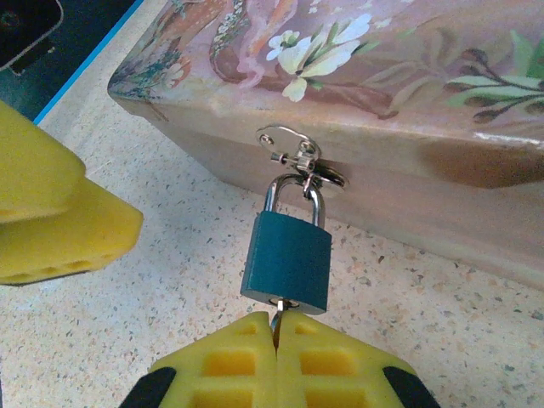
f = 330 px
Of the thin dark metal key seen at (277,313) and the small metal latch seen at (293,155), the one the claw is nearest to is the thin dark metal key.
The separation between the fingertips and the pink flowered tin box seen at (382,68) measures 74mm.
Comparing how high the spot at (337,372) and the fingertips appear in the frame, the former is lower.
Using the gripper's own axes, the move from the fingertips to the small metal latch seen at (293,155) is 5mm right, 41mm up and 31mm forward.
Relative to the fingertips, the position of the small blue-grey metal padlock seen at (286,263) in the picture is higher.
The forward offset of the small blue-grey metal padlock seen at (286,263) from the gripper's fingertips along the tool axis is 7mm.
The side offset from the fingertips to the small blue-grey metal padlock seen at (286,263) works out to 2mm right.
